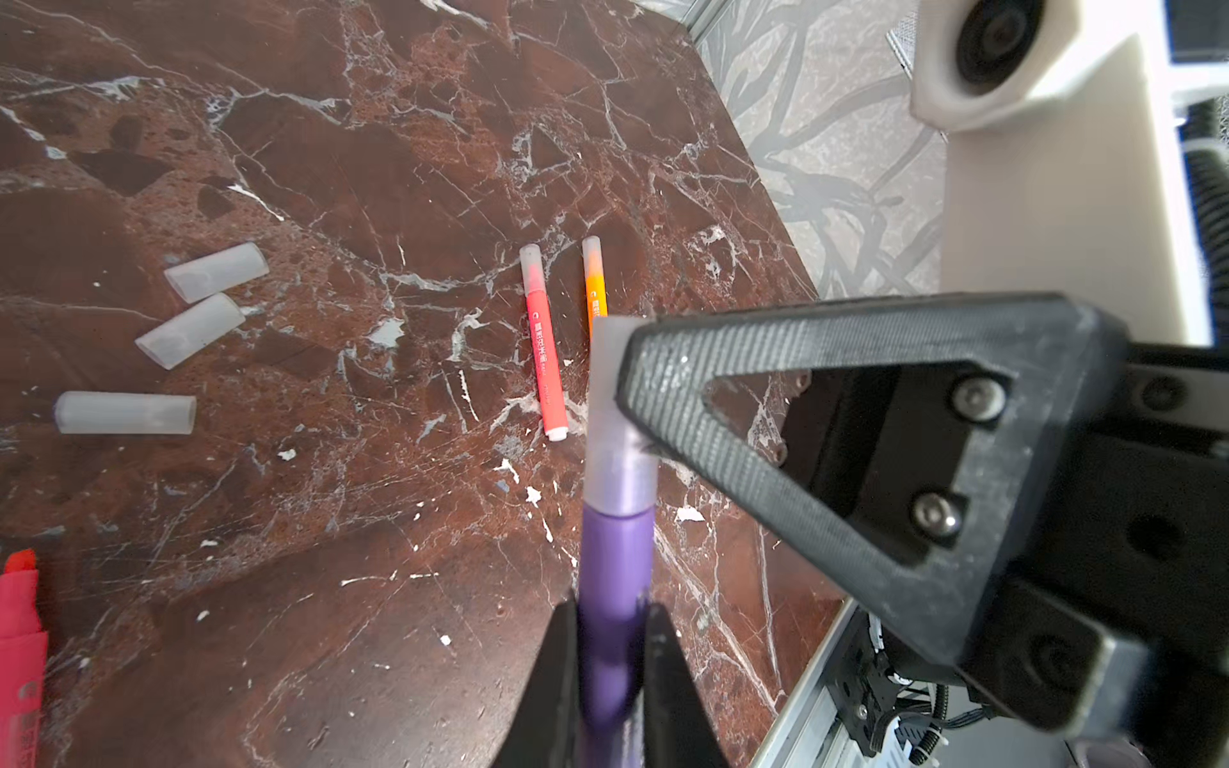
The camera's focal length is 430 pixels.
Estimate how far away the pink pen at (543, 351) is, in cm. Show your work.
Physical span ≈ 13.5 cm
Edge pixels: (528, 245), (557, 440)
Span in pixels = √((557 − 528)² + (440 − 245)²) = 197 px
Distance = focal length × physical span ÷ span in pixels = 430 × 13.5 ÷ 197 = 29.5 cm
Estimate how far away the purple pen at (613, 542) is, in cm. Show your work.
Physical span ≈ 1.4 cm
Edge pixels: (581, 541), (653, 544)
Span in pixels = √((653 − 581)² + (544 − 541)²) = 72 px
Distance = focal length × physical span ÷ span in pixels = 430 × 1.4 ÷ 72 = 8.4 cm
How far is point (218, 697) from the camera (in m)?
0.168
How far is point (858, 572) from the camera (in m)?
0.079
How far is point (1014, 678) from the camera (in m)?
0.074
